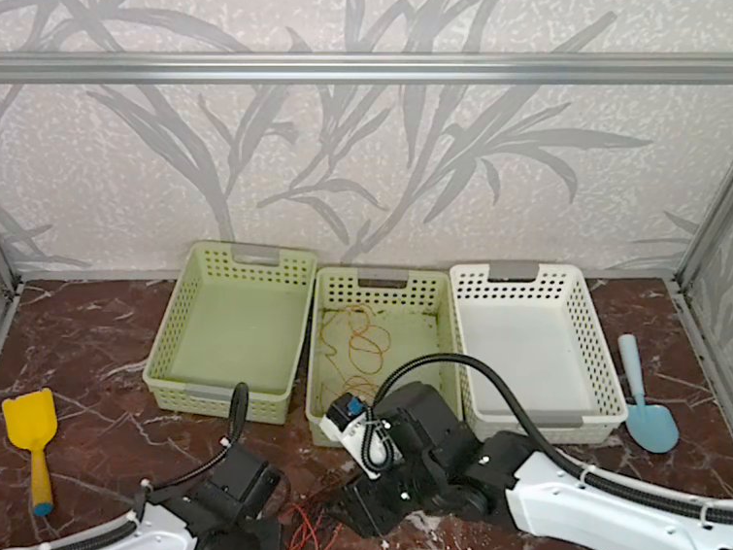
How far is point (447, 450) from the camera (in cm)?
67.5
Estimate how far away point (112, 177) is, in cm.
112.4
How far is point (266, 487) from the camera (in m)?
0.740
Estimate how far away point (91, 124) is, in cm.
105.0
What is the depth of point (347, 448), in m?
0.778
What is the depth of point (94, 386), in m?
1.097
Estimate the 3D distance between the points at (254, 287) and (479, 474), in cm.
67.0
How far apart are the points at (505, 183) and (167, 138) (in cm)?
53.4
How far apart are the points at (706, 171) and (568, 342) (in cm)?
34.4
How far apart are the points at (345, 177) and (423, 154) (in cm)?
12.7
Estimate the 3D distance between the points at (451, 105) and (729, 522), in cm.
72.9
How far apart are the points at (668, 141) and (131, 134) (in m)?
0.811
